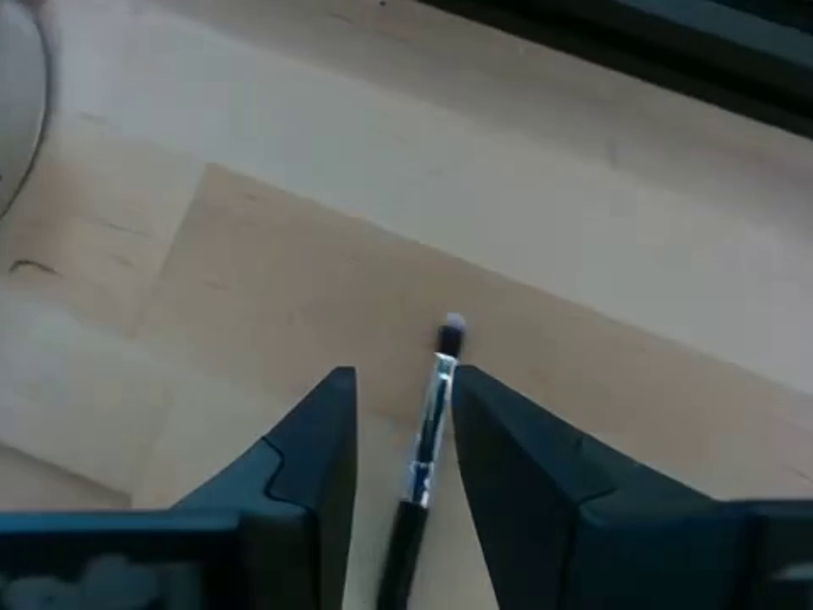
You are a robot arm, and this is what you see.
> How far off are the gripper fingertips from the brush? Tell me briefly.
The brush sits 0.032 m from the gripper's fingertips.
